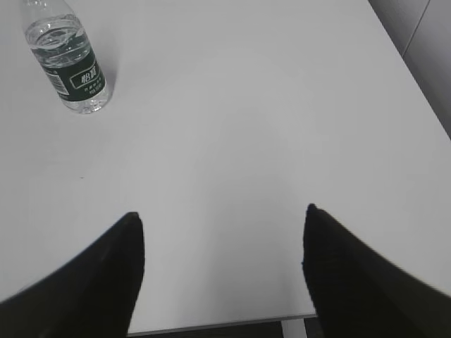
### whats the distance gripper tips -> the bottle
33.3 centimeters

